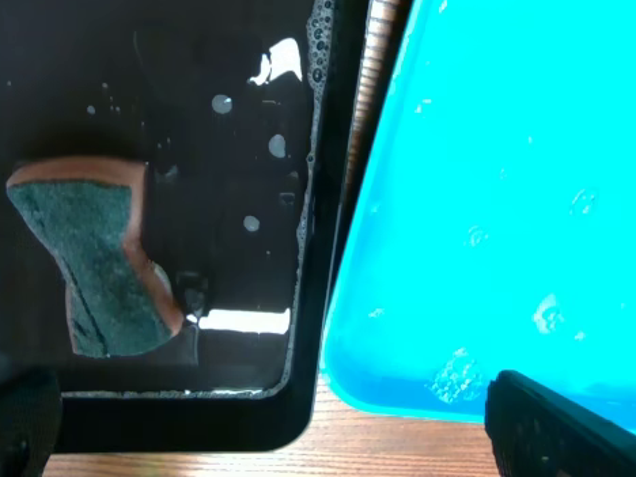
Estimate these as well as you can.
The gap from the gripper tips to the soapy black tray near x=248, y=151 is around 13.2 cm.
